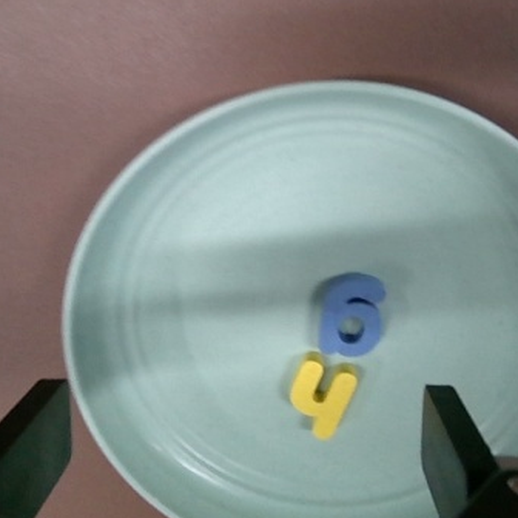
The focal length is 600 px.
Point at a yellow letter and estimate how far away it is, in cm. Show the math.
Location: (327, 406)
Edges: (294, 382), (346, 408)
Span in the image = √((346 - 294)² + (408 - 382)²) = 58 px
True span ≈ 2.4 cm
Depth = focal length × true span / span in the image = 600 × 2.4 / 58 = 24.8 cm
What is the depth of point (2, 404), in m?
0.262
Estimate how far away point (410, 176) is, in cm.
22.2
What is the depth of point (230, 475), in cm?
25.7
